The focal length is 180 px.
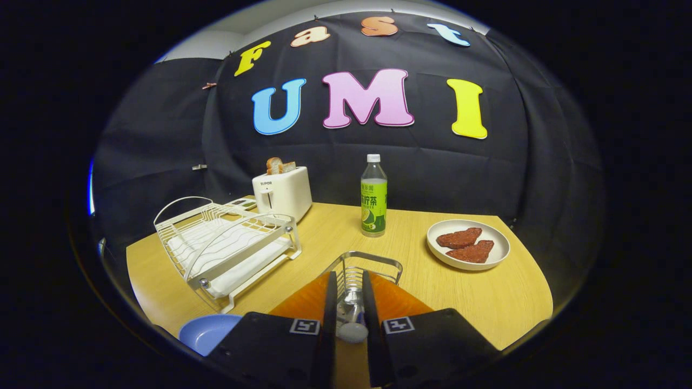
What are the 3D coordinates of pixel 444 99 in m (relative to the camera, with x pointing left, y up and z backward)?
(-0.344, 0.432, -0.479)

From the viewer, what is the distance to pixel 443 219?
1.581 feet

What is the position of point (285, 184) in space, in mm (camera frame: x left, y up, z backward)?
(167, 50, -427)

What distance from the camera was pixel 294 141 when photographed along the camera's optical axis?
0.668 m

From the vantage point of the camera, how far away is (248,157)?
2.478 ft

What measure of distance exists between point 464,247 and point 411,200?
353mm

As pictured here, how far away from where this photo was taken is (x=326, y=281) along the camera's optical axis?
12.4 centimetres

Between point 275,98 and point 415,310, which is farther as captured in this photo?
point 275,98

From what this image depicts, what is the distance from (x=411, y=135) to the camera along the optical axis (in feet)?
1.841

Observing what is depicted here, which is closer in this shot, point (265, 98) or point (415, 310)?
point (415, 310)

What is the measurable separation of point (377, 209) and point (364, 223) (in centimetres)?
5.4

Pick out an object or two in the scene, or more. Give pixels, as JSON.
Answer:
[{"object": "wire basket", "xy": [361, 265]}, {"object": "white wire dish rack", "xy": [227, 246]}, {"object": "metal spoon", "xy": [351, 316]}, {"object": "smooth blue plate", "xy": [206, 332]}]

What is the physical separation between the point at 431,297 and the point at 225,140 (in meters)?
1.157

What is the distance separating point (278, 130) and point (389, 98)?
1.586 ft

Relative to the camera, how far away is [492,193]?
554 mm

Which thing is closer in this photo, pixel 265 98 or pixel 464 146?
pixel 464 146

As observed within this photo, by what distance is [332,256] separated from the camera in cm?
34.1

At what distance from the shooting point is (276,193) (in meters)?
0.422
